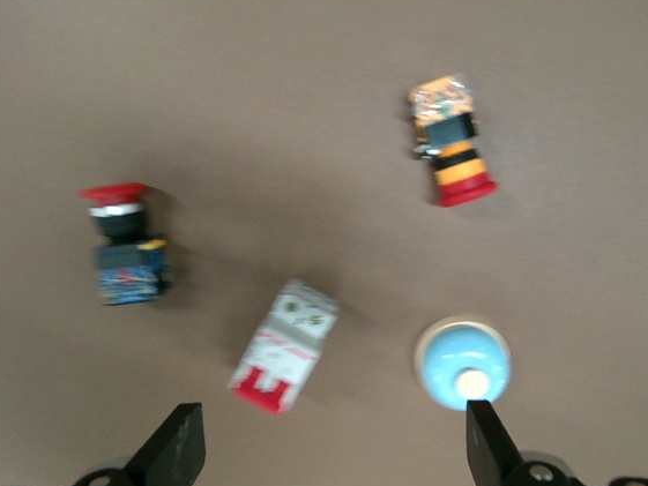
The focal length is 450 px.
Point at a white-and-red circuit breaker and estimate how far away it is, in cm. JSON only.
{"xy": [285, 345], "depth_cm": 26.0}
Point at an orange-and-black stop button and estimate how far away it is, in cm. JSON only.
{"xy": [451, 141], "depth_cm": 27.3}
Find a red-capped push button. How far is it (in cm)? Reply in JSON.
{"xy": [126, 245], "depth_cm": 28.3}
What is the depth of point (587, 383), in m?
0.328
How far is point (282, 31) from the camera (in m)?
0.287
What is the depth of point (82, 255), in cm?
31.5
